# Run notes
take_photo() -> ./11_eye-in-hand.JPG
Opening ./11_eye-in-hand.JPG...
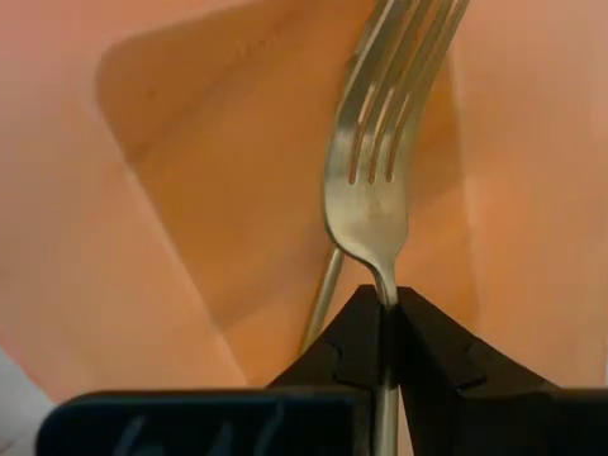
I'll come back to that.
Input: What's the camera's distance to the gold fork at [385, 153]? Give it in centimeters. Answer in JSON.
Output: {"estimate_cm": 9.9}
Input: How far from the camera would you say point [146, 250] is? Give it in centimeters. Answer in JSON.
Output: {"estimate_cm": 15.0}
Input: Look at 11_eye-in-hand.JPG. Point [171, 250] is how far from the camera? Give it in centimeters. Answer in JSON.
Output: {"estimate_cm": 15.1}
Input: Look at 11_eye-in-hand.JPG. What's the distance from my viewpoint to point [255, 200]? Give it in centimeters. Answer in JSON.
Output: {"estimate_cm": 14.4}
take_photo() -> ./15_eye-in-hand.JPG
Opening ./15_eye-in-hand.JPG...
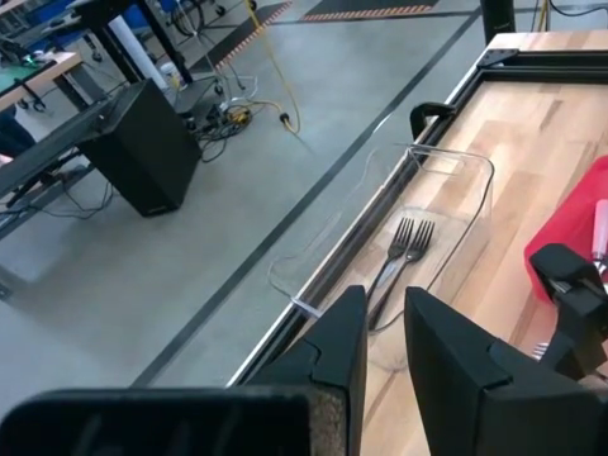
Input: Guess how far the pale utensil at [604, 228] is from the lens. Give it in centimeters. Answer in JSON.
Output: {"estimate_cm": 43.2}
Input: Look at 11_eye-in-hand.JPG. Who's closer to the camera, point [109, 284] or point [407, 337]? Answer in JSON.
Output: {"estimate": "point [407, 337]"}
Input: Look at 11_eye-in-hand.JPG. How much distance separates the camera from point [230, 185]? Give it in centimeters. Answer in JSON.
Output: {"estimate_cm": 14.1}
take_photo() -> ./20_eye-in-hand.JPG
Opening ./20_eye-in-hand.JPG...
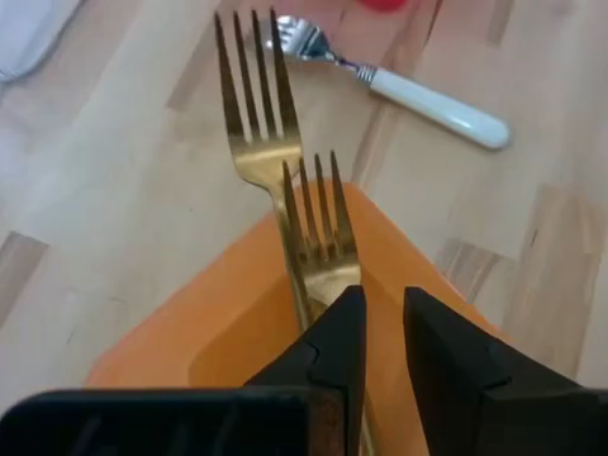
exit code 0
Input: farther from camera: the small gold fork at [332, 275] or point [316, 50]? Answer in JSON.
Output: {"estimate": "point [316, 50]"}
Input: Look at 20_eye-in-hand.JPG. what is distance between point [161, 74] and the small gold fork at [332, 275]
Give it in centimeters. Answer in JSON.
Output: {"estimate_cm": 17.4}
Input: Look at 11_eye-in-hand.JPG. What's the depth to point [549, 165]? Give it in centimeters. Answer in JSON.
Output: {"estimate_cm": 14.4}
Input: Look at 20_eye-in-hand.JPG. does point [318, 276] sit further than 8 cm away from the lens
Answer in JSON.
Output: {"estimate": true}
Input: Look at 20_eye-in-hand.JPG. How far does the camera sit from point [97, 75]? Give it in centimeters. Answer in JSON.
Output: {"estimate_cm": 25.6}
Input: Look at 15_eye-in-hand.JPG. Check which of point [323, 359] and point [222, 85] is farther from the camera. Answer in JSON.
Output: {"estimate": "point [222, 85]"}
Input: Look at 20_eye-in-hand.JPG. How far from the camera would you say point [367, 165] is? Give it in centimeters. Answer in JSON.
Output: {"estimate_cm": 23.0}
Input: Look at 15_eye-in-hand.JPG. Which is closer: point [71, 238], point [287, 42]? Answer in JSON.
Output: {"estimate": "point [71, 238]"}
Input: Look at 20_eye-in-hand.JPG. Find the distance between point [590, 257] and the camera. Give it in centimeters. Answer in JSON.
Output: {"estimate_cm": 20.7}
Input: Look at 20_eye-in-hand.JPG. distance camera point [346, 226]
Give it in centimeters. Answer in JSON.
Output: {"estimate_cm": 15.8}
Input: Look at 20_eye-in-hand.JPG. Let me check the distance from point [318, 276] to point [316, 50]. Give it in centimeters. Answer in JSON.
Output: {"estimate_cm": 14.6}
